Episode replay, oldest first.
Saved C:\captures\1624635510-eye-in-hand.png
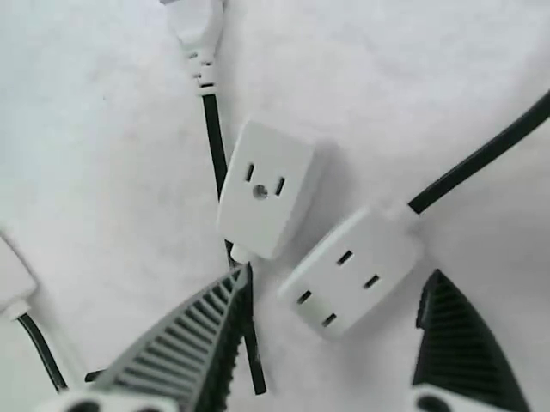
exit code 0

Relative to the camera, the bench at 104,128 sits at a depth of 163 mm.
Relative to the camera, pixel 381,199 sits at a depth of 139 mm.
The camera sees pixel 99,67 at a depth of 155 mm.
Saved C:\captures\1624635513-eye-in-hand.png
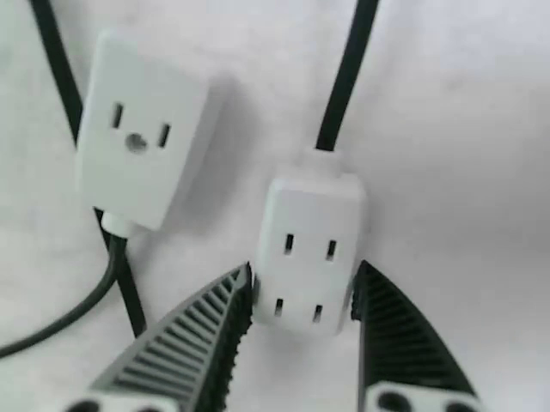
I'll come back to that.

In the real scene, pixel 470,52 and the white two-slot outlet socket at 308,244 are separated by 67 mm, point to point.
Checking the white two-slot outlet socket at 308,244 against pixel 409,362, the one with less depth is pixel 409,362.
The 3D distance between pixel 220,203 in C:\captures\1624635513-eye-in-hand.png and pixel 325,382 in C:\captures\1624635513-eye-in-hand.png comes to 87 mm.
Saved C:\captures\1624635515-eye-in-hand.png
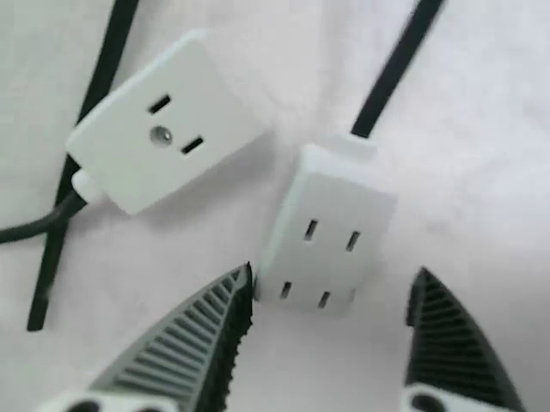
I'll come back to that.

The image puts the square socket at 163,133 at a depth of 96 mm.
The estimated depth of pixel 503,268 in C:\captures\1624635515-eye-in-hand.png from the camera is 130 mm.
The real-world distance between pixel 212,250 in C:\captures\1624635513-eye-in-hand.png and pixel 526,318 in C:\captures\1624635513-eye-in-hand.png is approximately 116 mm.
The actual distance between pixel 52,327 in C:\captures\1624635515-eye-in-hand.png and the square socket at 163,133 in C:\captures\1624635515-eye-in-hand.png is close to 95 mm.
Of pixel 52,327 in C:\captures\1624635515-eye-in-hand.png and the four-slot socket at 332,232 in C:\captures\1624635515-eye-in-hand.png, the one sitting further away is pixel 52,327 in C:\captures\1624635515-eye-in-hand.png.
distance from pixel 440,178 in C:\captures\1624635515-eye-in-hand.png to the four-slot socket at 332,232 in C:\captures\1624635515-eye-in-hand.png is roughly 38 mm
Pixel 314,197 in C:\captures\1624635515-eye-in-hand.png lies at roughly 102 mm from the camera.
